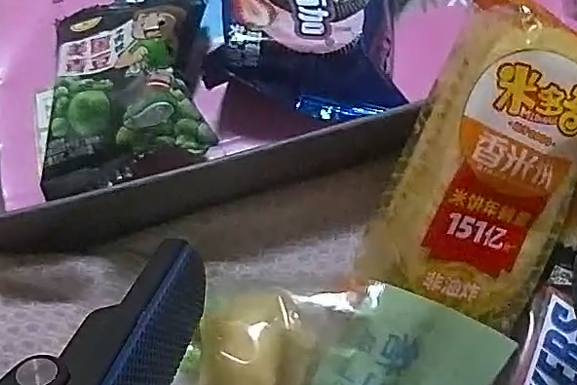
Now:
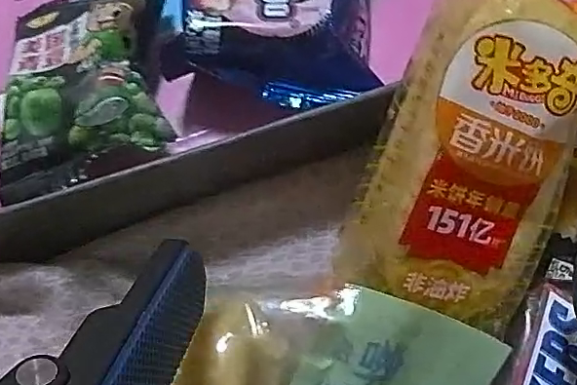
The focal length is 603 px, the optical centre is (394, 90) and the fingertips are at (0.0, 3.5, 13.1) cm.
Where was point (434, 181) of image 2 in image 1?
[456, 190]
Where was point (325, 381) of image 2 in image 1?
[348, 369]
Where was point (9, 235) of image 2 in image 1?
[51, 228]
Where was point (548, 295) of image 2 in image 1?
[550, 298]
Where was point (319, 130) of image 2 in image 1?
[348, 141]
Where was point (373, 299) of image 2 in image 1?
[396, 296]
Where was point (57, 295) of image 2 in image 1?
[97, 284]
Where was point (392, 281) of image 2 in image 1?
[413, 279]
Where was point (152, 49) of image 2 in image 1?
[192, 58]
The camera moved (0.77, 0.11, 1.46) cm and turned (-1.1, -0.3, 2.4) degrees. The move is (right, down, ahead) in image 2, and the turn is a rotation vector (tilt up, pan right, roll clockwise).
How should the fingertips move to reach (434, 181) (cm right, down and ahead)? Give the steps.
Match in image 1: (456, 190)
Lens distortion: small
Without the rotation = (456, 190) rotated by (1.1, 0.3, -2.4) degrees = (463, 175)
Parallax in x = 463 - 434 = 29 px
Pixels from centre = 463 - 394 = 69 px
Depth = (focal length * move right - pixels from centre * move ahead) / parallax = (603 * 0.77 - 69 * 1.46) / 29 = (464.31 - 100.74) / 29 = 363.57 / 29 = 12.5 cm
Right of the camera = (x - centre x) * depth / focal length = (434 - 394) * 12.5 / 603 = 0.8 cm
Down from the camera = (y - centre y) * depth / focal length = (181 - 90) * 12.5 / 603 = 1.9 cm
From the fingertips = (right, down, depth) - fingertips = (0.8, 1.9, 12.5) - (0.0, 3.5, 13.1) = (0.8, -1.6, -0.6) cm
Between the fingers? maybe
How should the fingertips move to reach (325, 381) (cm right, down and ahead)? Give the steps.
Match in image 1: (348, 369)
Lens distortion: too large to triangulate
Depth ~ 12.2 cm
Right of the camera ~ -1.5 cm
Down from the camera ~ 6.5 cm
From the fingertips = (right, down, depth) - fingertips = (-1.5, 6.5, 12.2) - (0.0, 3.5, 13.1) = (-1.5, 3.0, -0.9) cm
Between the fingers? no
